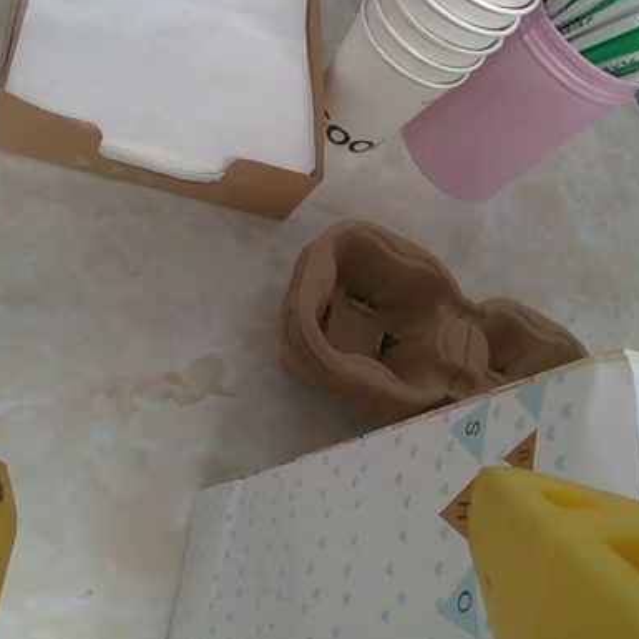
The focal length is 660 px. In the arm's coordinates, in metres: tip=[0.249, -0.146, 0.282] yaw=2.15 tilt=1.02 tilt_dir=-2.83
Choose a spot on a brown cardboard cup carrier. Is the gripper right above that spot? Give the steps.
Brown cardboard cup carrier: at (399, 319)
Spot straight below the gripper: (11, 580)
Gap right in the picture ≈ 0.206 m
Gap up in the picture ≈ 0.154 m
Picture right, in the arm's axes = (cos(yaw), sin(yaw)) = (cos(2.15), sin(2.15)) = (-0.547, 0.837)
Picture up, in the arm's axes = (-sin(yaw), cos(yaw)) = (-0.837, -0.547)
Move = gap right × picture right + gap up × picture up = 0.206 × (-0.547, 0.837) + 0.154 × (-0.837, -0.547) = (-0.242, 0.088) m
Goal = tip + move = (0.249, -0.146) + (-0.242, 0.088) = (0.007, -0.058) m
Length of the move = √((-0.242)² + 0.088²) = 0.258 m
Lined up (within 0.02 m)? 0.258 ≥ 0.02, so no
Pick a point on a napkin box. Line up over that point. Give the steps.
Napkin box: at (158, 45)
Spot straight below the gripper: (11, 580)
Gap right in the picture ≈ 0.032 m
Gap up in the picture ≈ 0.317 m
Picture right, in the arm's axes = (cos(yaw), sin(yaw)) = (cos(2.15), sin(2.15)) = (-0.547, 0.837)
Picture up, in the arm's axes = (-sin(yaw), cos(yaw)) = (-0.837, -0.547)
Move = gap right × picture right + gap up × picture up = 0.032 × (-0.547, 0.837) + 0.317 × (-0.837, -0.547) = (-0.283, -0.147) m
Goal = tip + move = (0.249, -0.146) + (-0.283, -0.147) = (-0.034, -0.293) m
Length of the move = √((-0.283)² + (-0.147)²) = 0.319 m
Lined up before moving (within 0.02 m)? 0.319 ≥ 0.02, so no
